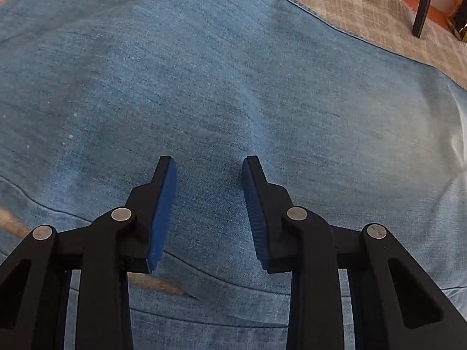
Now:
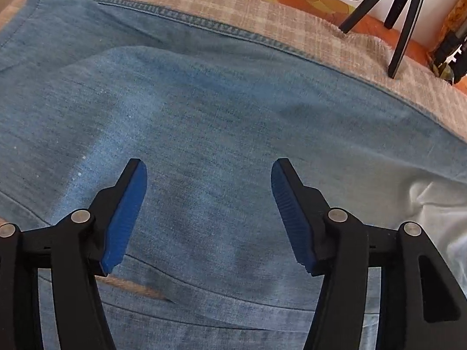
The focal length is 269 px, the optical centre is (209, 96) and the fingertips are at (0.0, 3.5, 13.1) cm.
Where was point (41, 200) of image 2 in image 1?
[31, 174]
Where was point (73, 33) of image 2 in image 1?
out of view
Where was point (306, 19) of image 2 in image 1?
out of view
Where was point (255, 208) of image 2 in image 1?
[289, 176]
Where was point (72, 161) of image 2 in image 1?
[62, 122]
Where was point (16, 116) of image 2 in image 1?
[6, 79]
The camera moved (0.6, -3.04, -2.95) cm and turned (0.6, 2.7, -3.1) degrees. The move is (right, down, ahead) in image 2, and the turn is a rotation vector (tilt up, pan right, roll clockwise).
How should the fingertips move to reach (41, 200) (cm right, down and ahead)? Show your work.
In image 1: (31, 174)
Lens distortion: too large to triangulate
Depth by eye ~ 15.0 cm
Right of the camera ~ -11.7 cm
Down from the camera ~ 7.2 cm
Offset = (right, down, depth) - fingertips = (-11.7, 7.2, 15.0) - (0.0, 3.5, 13.1) = (-11.7, 3.7, 1.9) cm
Is that point where the fingertips would close? no
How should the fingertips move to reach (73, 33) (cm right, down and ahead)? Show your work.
In image 1: out of view, so can't triangulate
Depth by eye ~ 24.3 cm
Right of the camera ~ -13.9 cm
Down from the camera ~ -6.4 cm
Offset = (right, down, depth) - fingertips = (-13.9, -6.4, 24.3) - (0.0, 3.5, 13.1) = (-13.9, -9.9, 11.2) cm
Is that point where the fingertips would close? no
